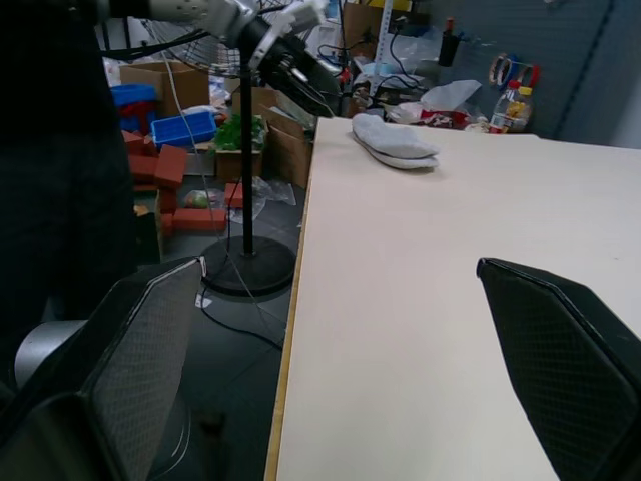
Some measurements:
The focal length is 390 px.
**depth from camera for the surface at (x=314, y=307)
Use centimeters. Round it.**
25

**Looking at this photo, would you say the surface at (x=334, y=276) is nearer to the camera than the surface at (x=338, y=144)? (Y/N)**
Y.

**The surface at (x=151, y=364) closer than 5 cm to the lens? (Y/N)**
N.

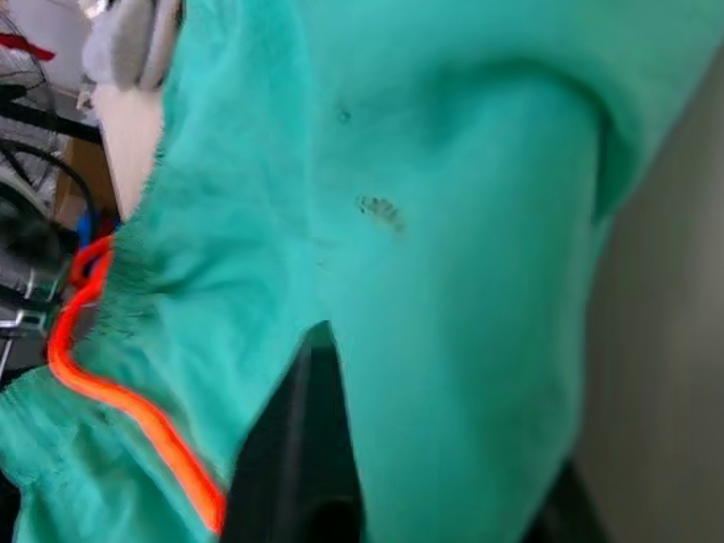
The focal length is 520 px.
**depth from camera for the surface at (x=338, y=397)
Use centimeters. Round it.**
6

**Looking at this photo, would you say the surface at (x=150, y=410) is nearer to the camera than the surface at (x=694, y=273)? (Y/N)**
N.

**The surface at (x=136, y=372) closer than 10 cm to the lens? (Y/N)**
N.

